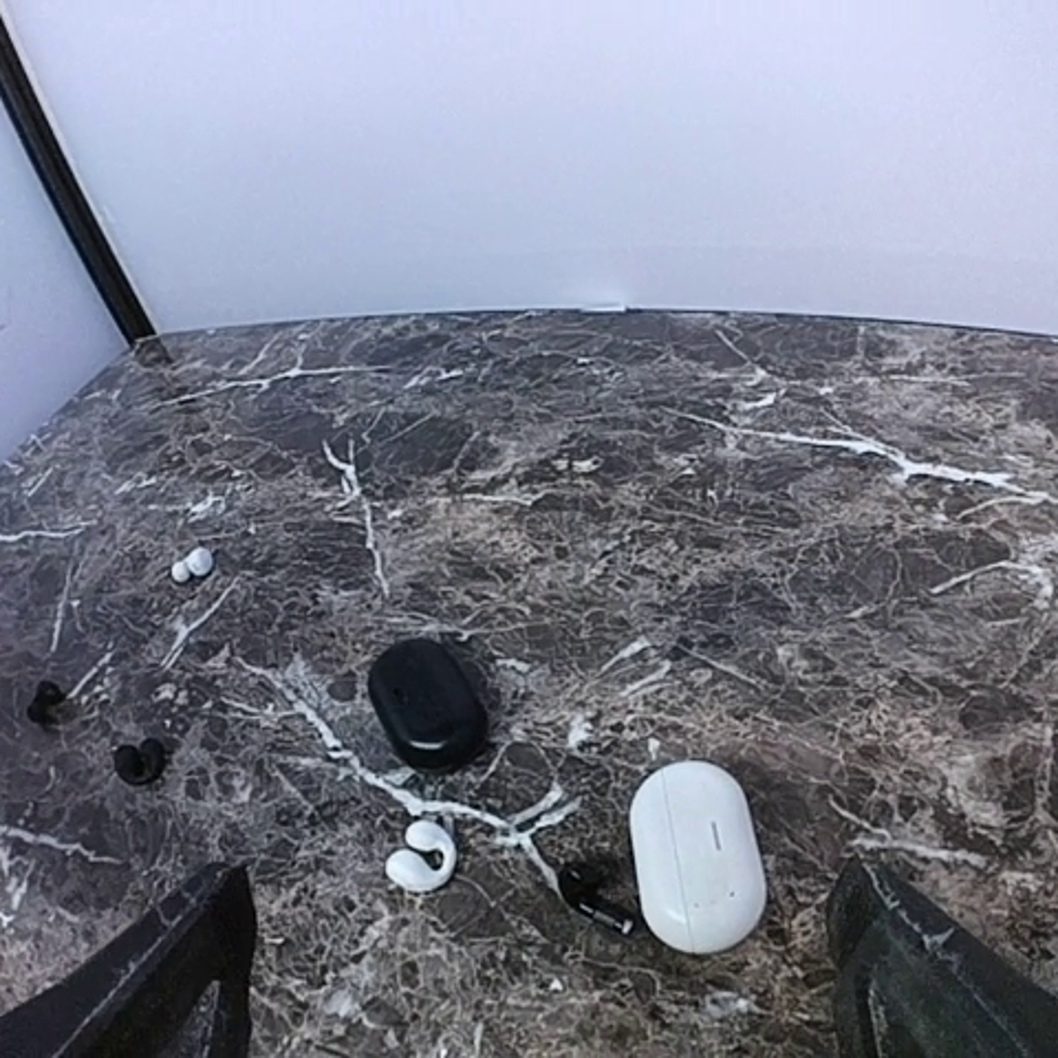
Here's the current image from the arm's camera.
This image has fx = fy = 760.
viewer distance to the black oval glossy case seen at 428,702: 28.7 centimeters
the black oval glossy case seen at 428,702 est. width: 3.8 centimeters
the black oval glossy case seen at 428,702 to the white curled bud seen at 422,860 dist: 6.3 centimeters
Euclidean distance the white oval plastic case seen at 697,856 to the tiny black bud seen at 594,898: 4.3 centimeters
